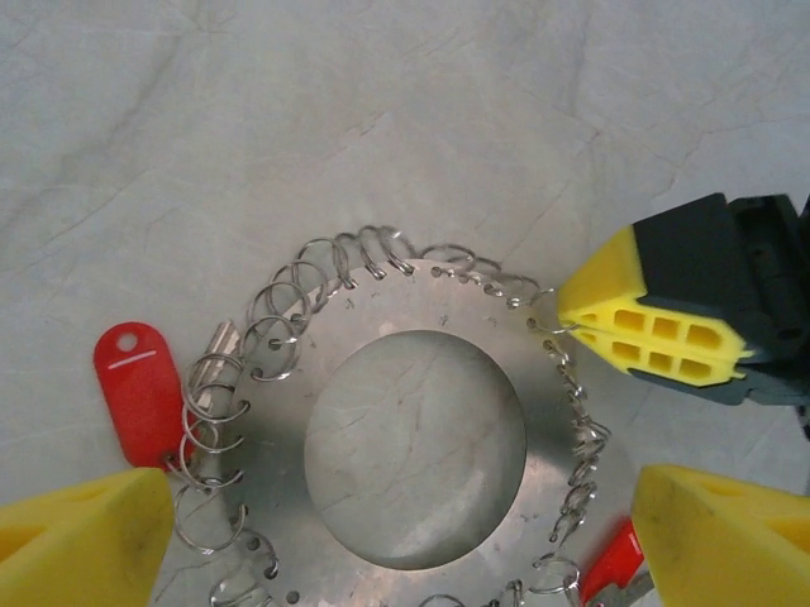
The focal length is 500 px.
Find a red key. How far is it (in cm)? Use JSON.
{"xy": [136, 372], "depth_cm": 15.7}
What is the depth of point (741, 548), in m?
0.066
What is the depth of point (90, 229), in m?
0.160
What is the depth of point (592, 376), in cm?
22.9
